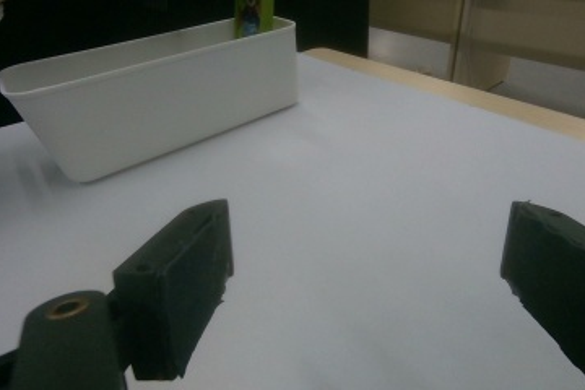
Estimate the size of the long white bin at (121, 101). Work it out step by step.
Actual size: about 25.5 cm
Opposite edges: (32, 127), (294, 71)
Size in pixels = sqrt((294 - 32)^2 + (127 - 71)^2) = 268 px
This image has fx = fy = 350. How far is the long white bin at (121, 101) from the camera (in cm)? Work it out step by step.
Distance from the camera = focal length * actual size / size in pixels = 350 * 25.5 / 268 = 33.3 cm
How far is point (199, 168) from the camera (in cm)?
34.9
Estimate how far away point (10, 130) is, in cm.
43.7
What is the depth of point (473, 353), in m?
0.192
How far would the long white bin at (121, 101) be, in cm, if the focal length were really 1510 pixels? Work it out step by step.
Distance from the camera = focal length * actual size / size in pixels = 1510 * 25.5 / 268 = 143.7 cm
